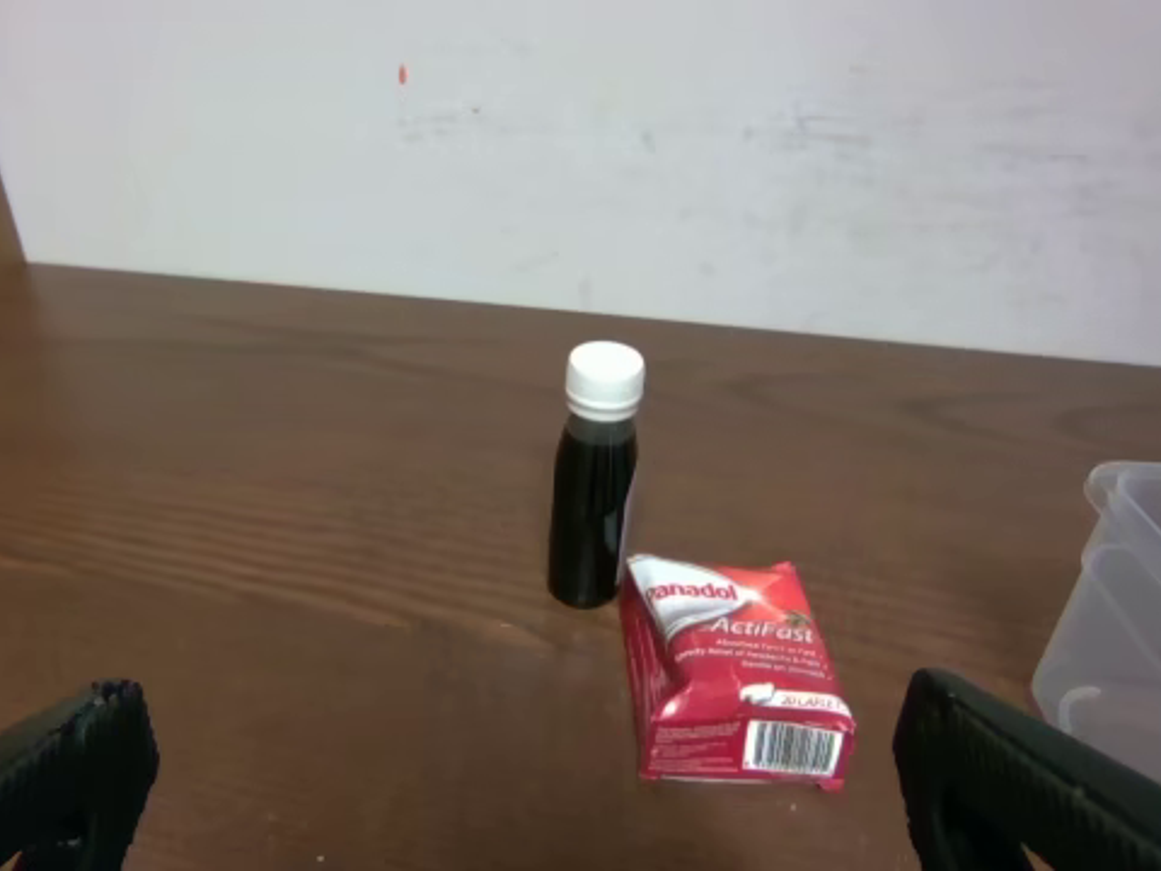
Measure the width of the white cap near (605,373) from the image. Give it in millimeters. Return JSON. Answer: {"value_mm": 28}
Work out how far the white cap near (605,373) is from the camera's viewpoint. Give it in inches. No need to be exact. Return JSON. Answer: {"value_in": 12}
